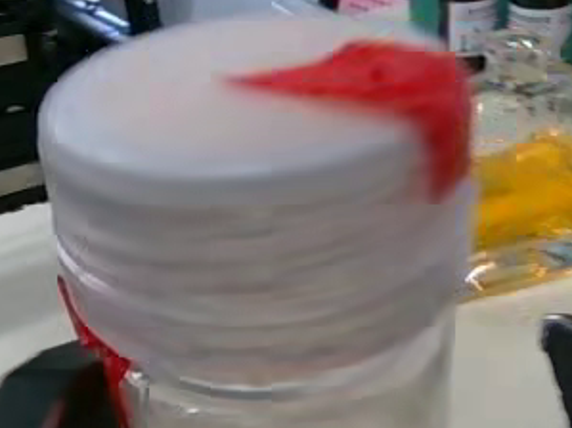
From the viewpoint of this photo, the surface at (534, 153) is 13.1 inches away.
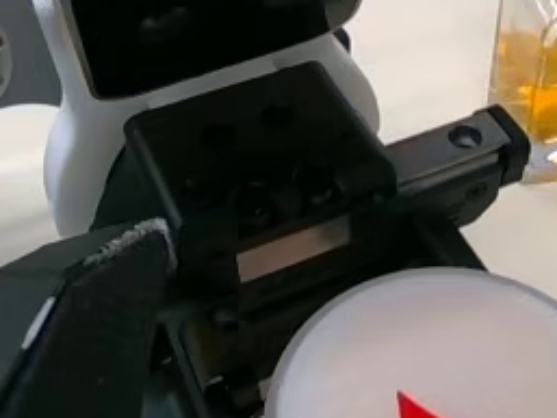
From the viewpoint of this photo, the surface at (339, 271) is 5.5 inches away.
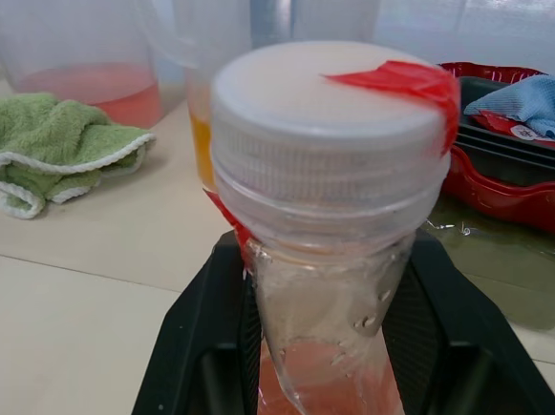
From the viewpoint of this photo, the surface at (532, 72) is 13.6 inches away.
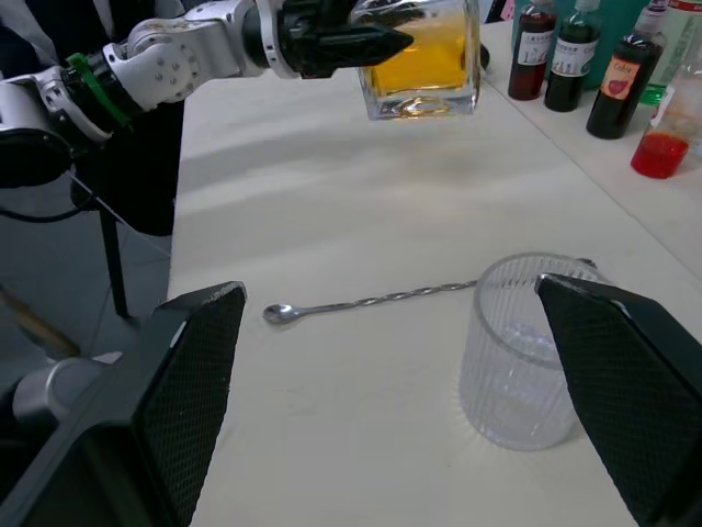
From the viewpoint of this photo, the surface at (361, 201) is 15.9 inches away.
